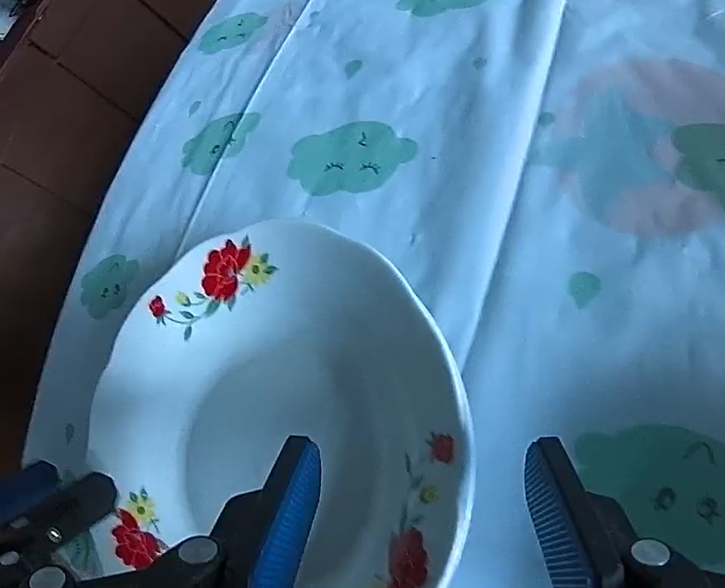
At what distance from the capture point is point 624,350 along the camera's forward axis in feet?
0.514

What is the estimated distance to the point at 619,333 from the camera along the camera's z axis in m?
0.159

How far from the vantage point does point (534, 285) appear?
0.180 metres

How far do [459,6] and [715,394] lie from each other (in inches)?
9.02

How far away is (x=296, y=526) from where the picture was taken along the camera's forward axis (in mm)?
96

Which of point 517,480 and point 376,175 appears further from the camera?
point 376,175

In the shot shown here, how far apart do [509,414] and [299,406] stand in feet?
0.257

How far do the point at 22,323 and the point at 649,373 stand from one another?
1899 mm

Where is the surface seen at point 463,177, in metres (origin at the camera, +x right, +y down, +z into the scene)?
(0.041, -0.049, 0.212)

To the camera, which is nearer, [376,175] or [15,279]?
[376,175]

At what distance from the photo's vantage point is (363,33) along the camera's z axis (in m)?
0.282

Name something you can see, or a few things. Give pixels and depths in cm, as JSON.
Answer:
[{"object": "cloud-print tablecloth", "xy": [629, 23], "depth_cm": 19.8}]

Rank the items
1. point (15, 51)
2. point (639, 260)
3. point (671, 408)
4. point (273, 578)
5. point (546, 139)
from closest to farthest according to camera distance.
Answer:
point (273, 578)
point (671, 408)
point (639, 260)
point (546, 139)
point (15, 51)

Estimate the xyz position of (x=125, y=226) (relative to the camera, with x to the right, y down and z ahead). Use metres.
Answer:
(-0.162, -0.046, 0.332)

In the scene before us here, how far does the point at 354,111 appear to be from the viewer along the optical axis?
25.9 centimetres

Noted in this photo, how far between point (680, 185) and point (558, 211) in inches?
1.89

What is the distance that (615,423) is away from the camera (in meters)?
0.150

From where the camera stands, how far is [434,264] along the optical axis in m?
0.204
